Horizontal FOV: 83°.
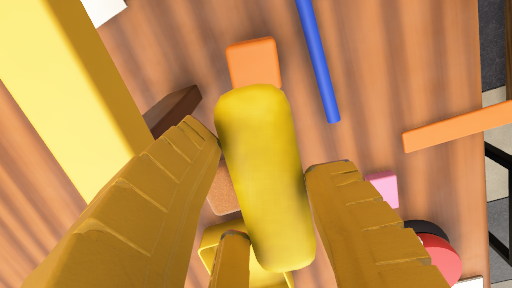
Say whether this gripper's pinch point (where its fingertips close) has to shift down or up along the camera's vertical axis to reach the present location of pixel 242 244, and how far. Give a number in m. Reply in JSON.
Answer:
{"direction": "down", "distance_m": 0.025}

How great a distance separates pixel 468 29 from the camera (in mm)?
314

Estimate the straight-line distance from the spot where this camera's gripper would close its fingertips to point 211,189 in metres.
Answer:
0.237

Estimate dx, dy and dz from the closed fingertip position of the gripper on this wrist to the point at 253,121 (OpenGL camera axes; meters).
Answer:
(0.001, 0.033, 0.020)

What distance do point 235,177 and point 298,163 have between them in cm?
2.9

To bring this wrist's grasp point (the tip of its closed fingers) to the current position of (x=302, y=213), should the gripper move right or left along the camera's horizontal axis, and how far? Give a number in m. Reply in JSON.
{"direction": "right", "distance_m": 0.023}

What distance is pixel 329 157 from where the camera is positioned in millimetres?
376

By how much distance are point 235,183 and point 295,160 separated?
29 millimetres

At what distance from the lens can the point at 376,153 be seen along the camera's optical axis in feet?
1.225

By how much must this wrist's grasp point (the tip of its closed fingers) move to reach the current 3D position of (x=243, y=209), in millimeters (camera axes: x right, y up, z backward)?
(-4, -7, -2)

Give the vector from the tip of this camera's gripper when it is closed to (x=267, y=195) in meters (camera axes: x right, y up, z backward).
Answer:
(0.007, 0.001, 0.006)

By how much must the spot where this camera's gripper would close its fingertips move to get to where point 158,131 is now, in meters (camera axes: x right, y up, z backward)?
(-0.068, 0.033, -0.072)

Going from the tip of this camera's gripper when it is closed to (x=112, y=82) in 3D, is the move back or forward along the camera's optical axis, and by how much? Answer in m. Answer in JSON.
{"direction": "forward", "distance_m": 0.031}

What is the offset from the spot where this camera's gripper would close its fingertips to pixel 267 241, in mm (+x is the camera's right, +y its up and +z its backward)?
(7, -23, -4)

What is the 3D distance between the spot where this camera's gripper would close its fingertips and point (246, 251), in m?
0.027

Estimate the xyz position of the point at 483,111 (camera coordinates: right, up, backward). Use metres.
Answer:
(0.271, 0.039, -0.344)

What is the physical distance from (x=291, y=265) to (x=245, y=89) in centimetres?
8.9

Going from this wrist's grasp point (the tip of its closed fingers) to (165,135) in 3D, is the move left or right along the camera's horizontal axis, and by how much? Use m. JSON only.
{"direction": "left", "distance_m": 0.027}

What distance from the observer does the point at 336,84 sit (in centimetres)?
33.9

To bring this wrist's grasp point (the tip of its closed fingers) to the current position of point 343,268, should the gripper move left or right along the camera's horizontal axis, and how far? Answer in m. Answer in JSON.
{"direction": "right", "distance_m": 0.025}
